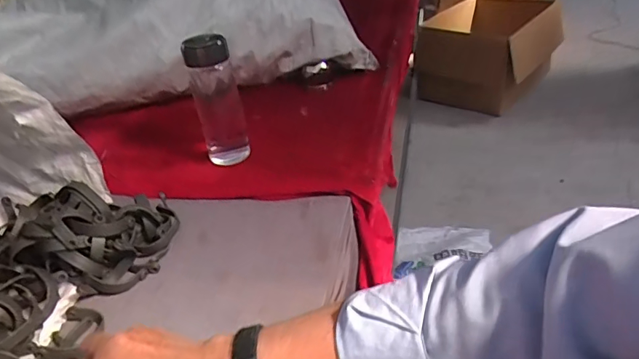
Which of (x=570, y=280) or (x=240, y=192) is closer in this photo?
(x=570, y=280)

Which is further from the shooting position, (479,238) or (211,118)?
(479,238)

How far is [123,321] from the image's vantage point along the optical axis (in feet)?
1.83

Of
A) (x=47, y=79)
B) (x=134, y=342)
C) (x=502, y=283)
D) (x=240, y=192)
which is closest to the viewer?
(x=502, y=283)

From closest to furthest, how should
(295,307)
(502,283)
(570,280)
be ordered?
(570,280)
(502,283)
(295,307)

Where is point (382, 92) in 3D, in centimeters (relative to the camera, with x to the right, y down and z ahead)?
(14.5, -20.0, 110.8)

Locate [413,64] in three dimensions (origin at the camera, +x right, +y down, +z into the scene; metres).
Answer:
(0.552, -0.676, 2.820)

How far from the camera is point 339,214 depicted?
0.70 meters

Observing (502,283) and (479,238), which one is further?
(479,238)

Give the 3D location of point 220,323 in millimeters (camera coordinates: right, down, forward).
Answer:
(-114, 166, 552)

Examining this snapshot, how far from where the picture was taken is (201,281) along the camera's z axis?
0.59m

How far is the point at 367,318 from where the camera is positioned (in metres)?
0.35

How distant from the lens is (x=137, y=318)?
0.56m

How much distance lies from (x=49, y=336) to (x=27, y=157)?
245 millimetres

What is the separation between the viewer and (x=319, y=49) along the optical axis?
106.8 centimetres

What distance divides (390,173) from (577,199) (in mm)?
1419

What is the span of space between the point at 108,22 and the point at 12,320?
23.39 inches

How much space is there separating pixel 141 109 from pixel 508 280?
3.028ft

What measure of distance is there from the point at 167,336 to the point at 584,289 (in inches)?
12.53

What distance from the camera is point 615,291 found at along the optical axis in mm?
256

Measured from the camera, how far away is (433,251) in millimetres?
1554

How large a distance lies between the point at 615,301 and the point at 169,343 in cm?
32.4

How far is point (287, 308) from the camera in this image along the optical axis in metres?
0.55
